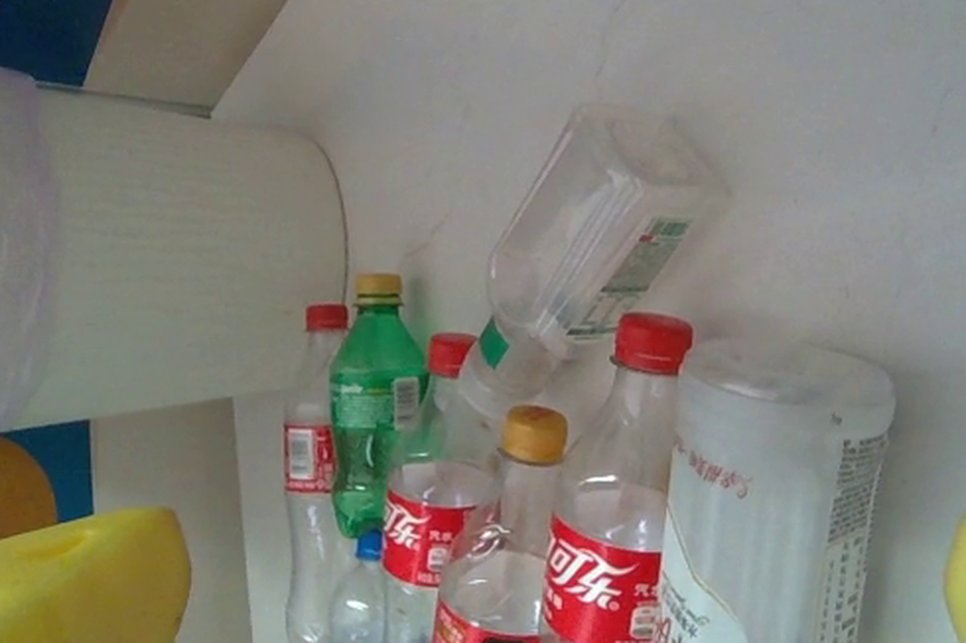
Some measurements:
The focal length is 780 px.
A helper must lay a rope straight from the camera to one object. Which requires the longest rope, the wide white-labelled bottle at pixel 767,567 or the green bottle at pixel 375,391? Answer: the green bottle
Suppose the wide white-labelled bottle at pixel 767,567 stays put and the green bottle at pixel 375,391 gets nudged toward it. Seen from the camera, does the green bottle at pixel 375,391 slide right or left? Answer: right
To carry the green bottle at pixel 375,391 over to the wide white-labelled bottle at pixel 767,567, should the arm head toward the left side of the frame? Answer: no
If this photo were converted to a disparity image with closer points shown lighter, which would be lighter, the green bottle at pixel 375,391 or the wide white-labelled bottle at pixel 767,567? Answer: the wide white-labelled bottle
